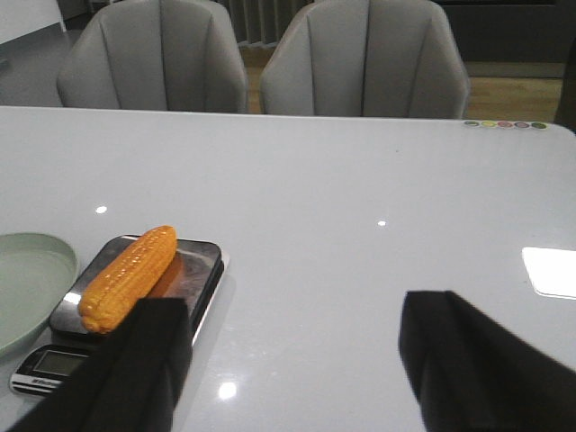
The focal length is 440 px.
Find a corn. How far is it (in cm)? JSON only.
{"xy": [129, 278], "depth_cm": 40.7}
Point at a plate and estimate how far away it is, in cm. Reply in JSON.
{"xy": [39, 265], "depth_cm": 53.0}
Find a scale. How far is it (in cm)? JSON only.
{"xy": [191, 278], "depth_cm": 45.5}
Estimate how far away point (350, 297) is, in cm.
47.5
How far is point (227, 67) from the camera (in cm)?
106.9
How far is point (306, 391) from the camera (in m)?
0.388
